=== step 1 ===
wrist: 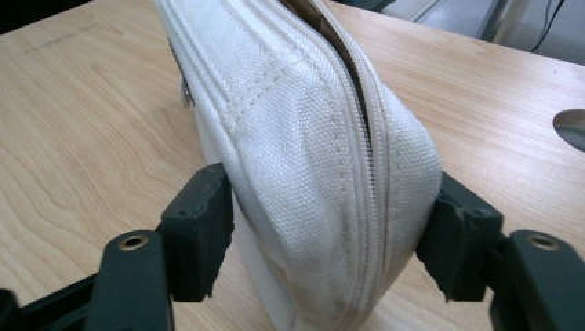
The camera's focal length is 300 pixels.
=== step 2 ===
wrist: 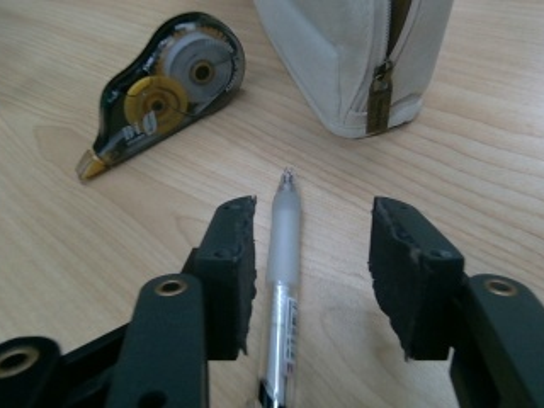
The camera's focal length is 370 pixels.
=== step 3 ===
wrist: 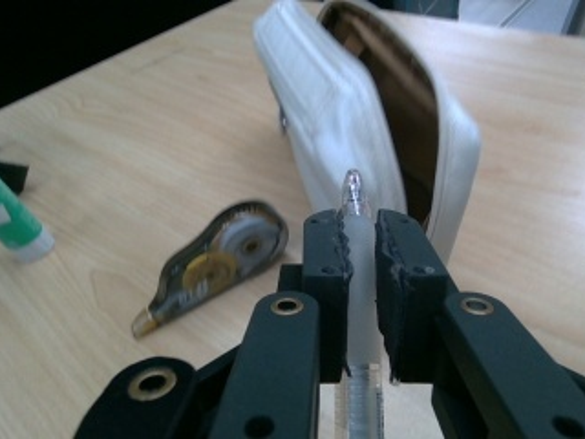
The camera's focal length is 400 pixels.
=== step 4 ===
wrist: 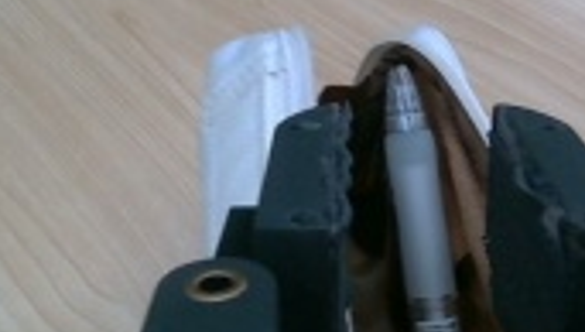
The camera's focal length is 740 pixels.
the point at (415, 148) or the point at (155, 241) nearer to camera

point at (415, 148)

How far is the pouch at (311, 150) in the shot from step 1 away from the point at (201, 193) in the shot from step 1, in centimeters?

3.0

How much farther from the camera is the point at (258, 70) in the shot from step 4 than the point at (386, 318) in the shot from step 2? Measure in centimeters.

6.8

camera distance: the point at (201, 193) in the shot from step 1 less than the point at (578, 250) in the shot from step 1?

Yes

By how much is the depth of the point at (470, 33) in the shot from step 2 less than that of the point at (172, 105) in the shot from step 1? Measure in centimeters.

4.5

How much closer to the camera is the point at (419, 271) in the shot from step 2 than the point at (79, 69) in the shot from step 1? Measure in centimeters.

21.9

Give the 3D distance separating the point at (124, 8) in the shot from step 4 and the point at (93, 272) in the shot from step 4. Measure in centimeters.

16.4

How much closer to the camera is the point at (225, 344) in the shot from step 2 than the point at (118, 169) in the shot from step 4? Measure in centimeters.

23.8

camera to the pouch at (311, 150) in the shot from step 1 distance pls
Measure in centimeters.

7.2

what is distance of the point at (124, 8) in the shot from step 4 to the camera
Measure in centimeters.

39.1

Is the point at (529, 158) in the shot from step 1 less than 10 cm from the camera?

No

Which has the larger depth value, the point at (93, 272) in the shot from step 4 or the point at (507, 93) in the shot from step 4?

point at (507, 93) in the shot from step 4

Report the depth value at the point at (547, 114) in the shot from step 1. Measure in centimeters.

21.6

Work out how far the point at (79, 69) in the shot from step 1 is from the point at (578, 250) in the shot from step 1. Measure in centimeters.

40.4

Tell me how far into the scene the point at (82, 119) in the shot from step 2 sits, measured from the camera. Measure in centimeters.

22.0

